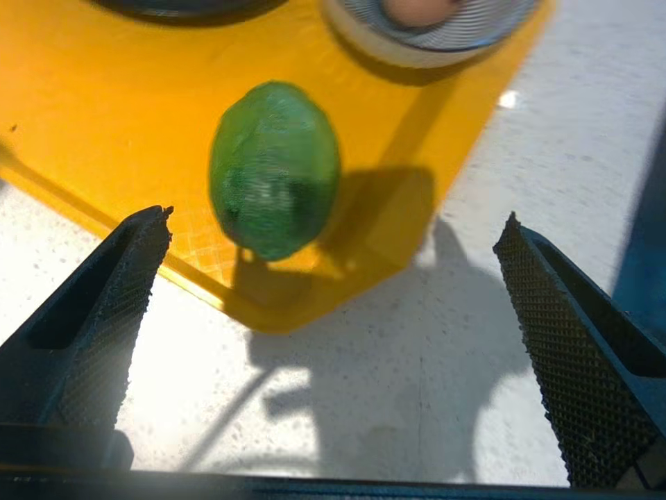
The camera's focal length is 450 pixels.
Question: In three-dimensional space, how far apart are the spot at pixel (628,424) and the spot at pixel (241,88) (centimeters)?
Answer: 23.2

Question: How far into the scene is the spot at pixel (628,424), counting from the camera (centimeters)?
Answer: 7.8

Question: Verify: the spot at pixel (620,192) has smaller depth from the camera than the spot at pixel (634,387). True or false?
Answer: False.

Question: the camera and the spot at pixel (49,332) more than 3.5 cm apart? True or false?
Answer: True.

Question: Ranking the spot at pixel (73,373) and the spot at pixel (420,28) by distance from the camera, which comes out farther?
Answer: spot at pixel (420,28)

